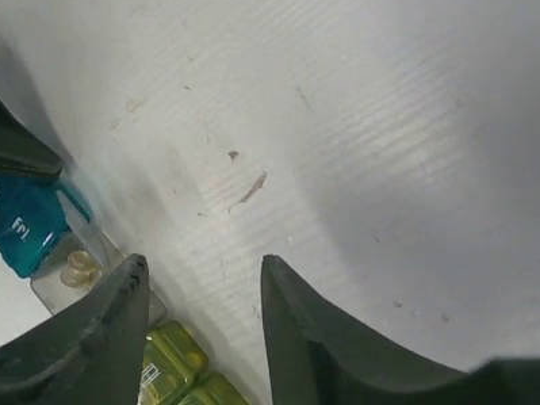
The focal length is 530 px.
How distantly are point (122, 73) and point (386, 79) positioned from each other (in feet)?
0.373

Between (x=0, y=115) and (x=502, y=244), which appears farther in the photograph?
(x=0, y=115)

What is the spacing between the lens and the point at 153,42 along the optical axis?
0.733 feet

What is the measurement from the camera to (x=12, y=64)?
0.820 ft

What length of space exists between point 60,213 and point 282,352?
0.154m

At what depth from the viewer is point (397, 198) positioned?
0.648 feet

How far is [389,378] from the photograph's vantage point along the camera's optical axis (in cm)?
6.8

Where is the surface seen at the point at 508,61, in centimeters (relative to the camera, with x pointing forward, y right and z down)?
(18.2, 7.8, -4.6)

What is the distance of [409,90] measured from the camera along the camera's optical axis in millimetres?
193

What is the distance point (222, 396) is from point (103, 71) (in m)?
0.151

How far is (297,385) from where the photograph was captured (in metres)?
0.089

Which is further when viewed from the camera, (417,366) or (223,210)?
(223,210)

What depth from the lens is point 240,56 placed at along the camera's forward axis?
212 millimetres

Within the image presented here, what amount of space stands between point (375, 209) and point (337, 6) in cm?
7.6

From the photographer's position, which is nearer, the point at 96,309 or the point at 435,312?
the point at 96,309

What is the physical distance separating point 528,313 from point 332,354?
0.132 m

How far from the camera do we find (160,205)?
0.754 ft

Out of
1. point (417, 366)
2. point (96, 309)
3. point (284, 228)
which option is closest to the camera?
point (417, 366)

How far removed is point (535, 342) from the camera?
0.615ft

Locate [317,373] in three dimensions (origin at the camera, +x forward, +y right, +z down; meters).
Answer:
(0.074, 0.006, 0.024)

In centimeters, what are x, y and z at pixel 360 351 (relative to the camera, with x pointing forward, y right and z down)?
(8.4, 1.4, 2.3)

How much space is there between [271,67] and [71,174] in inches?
4.32

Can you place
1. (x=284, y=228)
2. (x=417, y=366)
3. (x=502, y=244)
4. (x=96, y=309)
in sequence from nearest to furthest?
(x=417, y=366), (x=96, y=309), (x=502, y=244), (x=284, y=228)
